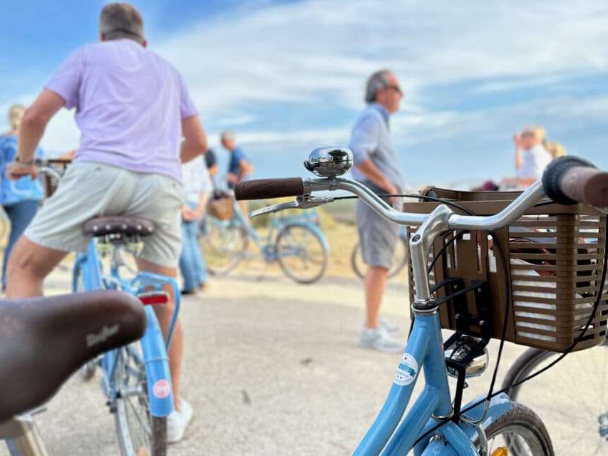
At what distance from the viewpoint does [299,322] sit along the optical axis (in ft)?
18.0

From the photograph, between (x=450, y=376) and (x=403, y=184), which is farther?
(x=403, y=184)

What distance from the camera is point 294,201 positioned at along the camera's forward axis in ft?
4.94

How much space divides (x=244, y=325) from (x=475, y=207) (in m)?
4.15

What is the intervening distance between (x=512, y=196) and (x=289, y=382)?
251 cm

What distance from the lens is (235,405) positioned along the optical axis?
11.2 ft

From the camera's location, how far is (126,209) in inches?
106

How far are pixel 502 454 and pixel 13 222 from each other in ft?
18.3

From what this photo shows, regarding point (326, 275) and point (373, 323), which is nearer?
point (373, 323)

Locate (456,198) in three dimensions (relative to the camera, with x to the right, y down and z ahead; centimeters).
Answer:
(46, -9, 177)

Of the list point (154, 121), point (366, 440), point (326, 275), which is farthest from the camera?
point (326, 275)

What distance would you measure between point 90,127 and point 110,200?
1.09ft

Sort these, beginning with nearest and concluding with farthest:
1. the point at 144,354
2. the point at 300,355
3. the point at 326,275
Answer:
the point at 144,354 < the point at 300,355 < the point at 326,275

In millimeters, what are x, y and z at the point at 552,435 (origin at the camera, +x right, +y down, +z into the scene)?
(1212, 1015, 2881)

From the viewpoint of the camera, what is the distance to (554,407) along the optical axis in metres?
3.28

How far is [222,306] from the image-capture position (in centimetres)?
616

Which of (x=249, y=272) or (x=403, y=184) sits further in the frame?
(x=249, y=272)

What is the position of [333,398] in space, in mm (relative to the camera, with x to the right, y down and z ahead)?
(172, 1003, 3493)

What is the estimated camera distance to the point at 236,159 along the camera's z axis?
909 cm

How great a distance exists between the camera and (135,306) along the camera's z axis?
3.19 ft

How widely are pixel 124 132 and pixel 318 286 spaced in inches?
206

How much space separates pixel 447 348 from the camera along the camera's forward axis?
152cm

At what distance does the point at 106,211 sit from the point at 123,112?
0.44 metres
